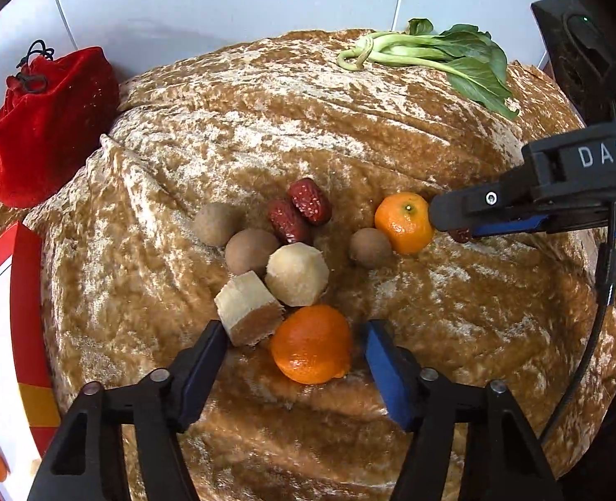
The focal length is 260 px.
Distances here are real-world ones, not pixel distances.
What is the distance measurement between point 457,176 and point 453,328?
0.339 ft

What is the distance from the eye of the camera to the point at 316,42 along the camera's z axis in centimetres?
21.9

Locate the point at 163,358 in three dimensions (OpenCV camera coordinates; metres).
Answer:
(-0.069, 0.051, 0.100)

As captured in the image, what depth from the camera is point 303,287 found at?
0.353 ft

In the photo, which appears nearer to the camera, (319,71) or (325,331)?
(325,331)

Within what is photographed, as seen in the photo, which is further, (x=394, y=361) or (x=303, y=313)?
(x=303, y=313)

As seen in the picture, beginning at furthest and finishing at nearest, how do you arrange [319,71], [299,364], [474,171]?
[319,71] > [474,171] > [299,364]

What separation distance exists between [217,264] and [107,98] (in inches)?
7.73

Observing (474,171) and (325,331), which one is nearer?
(325,331)

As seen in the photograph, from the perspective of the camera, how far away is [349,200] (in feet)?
0.464

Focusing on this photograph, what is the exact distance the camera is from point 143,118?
15.6 centimetres

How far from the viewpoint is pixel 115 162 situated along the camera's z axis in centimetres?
12.9

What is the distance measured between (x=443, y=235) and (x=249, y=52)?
0.252 m

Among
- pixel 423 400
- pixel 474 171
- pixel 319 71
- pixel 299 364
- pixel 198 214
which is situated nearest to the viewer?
pixel 423 400

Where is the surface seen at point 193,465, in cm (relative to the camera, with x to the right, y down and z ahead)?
(-5.0, 9.7, 7.6)

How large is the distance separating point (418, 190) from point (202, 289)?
13.6 cm

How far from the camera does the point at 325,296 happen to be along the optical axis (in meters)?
0.124

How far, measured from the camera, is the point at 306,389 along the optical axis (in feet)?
0.328

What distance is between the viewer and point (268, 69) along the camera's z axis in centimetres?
18.9

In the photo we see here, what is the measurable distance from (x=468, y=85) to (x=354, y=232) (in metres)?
0.231

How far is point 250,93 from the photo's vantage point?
150 mm

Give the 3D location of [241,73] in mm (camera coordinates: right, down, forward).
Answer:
(-58, -160, 185)

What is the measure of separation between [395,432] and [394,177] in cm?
14.1
